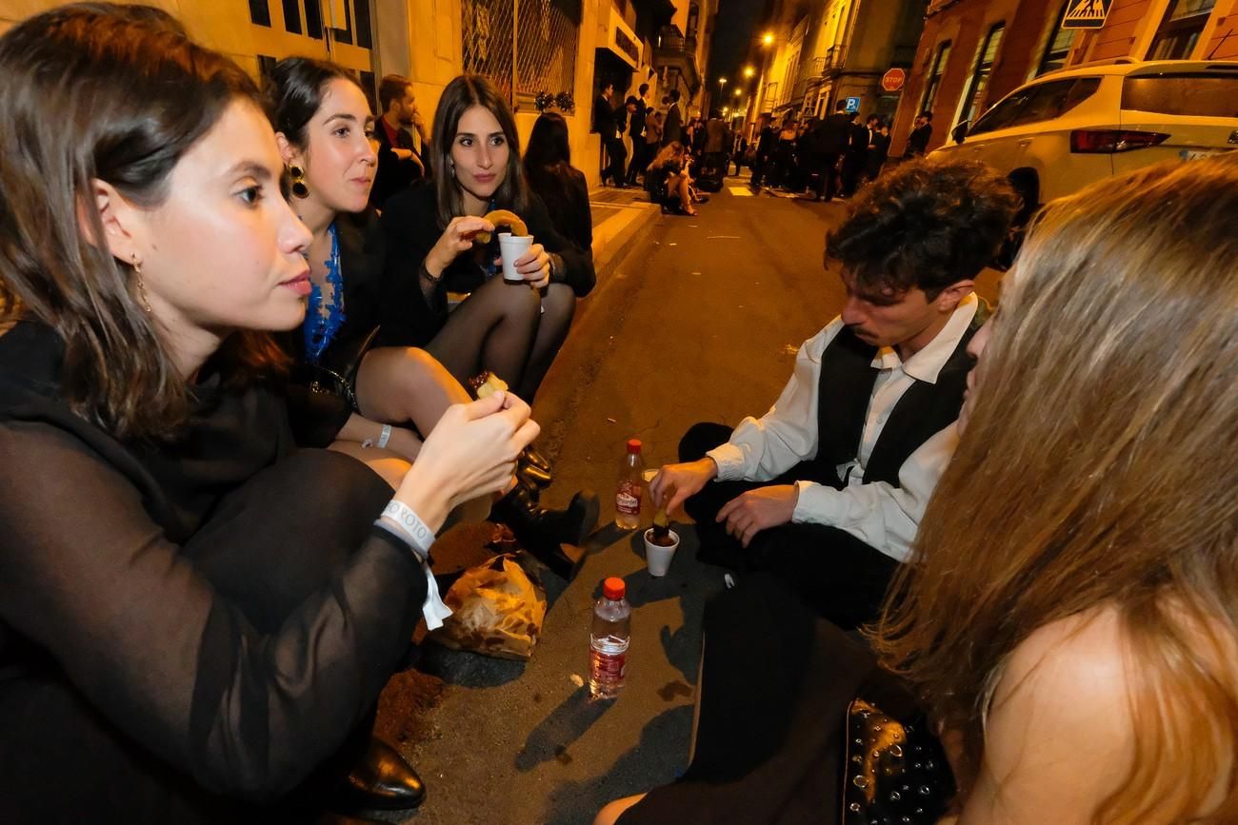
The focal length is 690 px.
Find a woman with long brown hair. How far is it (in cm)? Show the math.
Position in the image: (350, 309)
Edge pixels: (272, 68), (562, 573)
Apparent size = sqrt((562 - 272)**2 + (573 - 68)**2) = 582 px
Real size ~ 108.2 cm
Depth = focal length * real size / apparent size = 690 * 108.2 / 582 = 128.3 cm
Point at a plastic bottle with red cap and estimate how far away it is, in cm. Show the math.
Position in the image: (609, 639)
Edge pixels: (605, 697), (615, 578)
Apparent size = sqrt((615 - 605)**2 + (697 - 578)**2) = 119 px
Real size ~ 19.6 cm
Depth = focal length * real size / apparent size = 690 * 19.6 / 119 = 113.6 cm
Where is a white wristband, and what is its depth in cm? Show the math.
Position in the image: (422, 556)
Edge pixels: (400, 501), (442, 625)
Apparent size = sqrt((442 - 400)**2 + (625 - 501)**2) = 131 px
Real size ~ 13.4 cm
Depth = focal length * real size / apparent size = 690 * 13.4 / 131 = 70.6 cm
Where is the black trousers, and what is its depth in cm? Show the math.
Position in the image: (788, 544)
Edge pixels: (680, 458), (878, 609)
Apparent size = sqrt((878 - 680)**2 + (609 - 458)**2) = 249 px
Real size ~ 40.9 cm
Depth = focal length * real size / apparent size = 690 * 40.9 / 249 = 113.3 cm
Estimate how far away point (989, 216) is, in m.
1.071
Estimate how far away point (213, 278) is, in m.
0.730
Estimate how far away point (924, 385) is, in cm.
112.5
